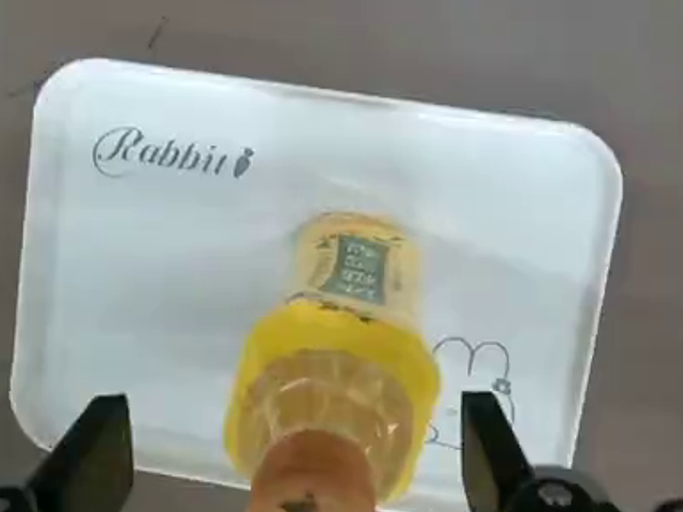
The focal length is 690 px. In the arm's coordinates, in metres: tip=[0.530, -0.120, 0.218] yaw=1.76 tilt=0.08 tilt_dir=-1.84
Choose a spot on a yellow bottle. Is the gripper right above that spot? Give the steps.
Yellow bottle: at (338, 376)
Where the gripper would land: (317, 349)
Offset right in the picture ≈ 0.006 m
Offset up in the picture ≈ -0.005 m
Picture right, in the arm's axes = (cos(yaw), sin(yaw)) = (cos(1.76), sin(1.76)) = (-0.188, 0.982)
Picture up, in the arm's axes = (-sin(yaw), cos(yaw)) = (-0.982, -0.188)
Move = offset right · picture right + offset up · picture up = 0.006 · (-0.188, 0.982) + (-0.005) · (-0.982, -0.188) = (0.004, 0.007) m
New position = tip + move = (0.530, -0.120) + (0.004, 0.007) = (0.534, -0.113) m
Distance to move = √(0.004² + 0.007²) = 0.008 m
Lined up (within 0.02 m)? 0.008 < 0.02, so yes
